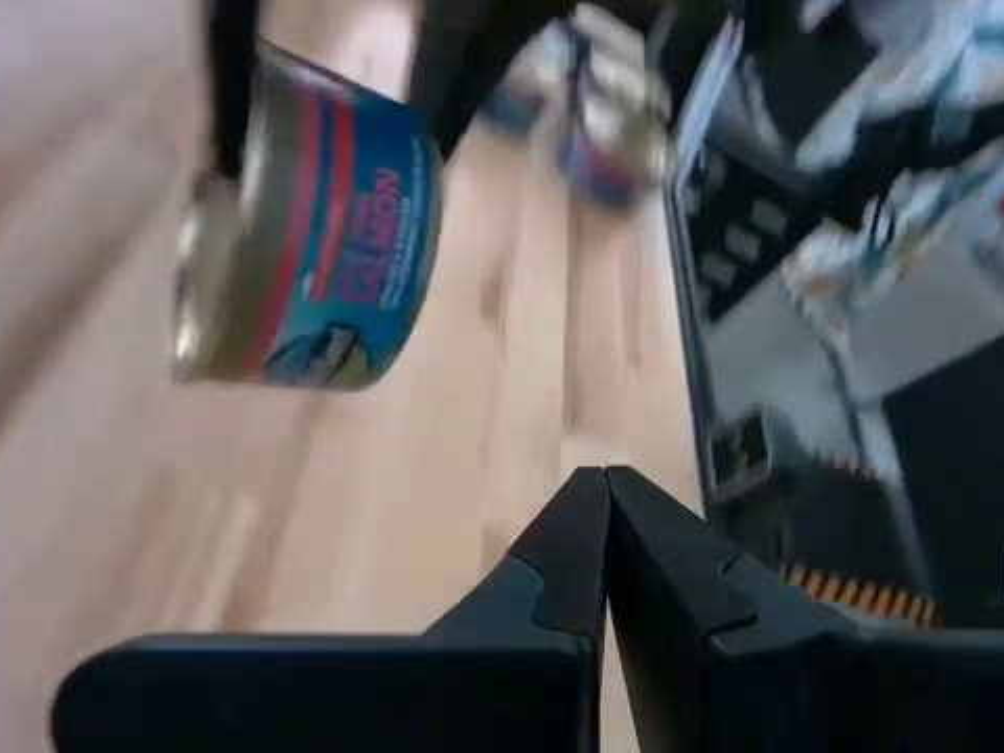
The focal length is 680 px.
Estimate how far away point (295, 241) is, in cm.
13.6
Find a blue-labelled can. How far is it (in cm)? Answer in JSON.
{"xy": [308, 239], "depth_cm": 13.7}
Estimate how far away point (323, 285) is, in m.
0.142
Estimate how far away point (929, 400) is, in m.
2.214
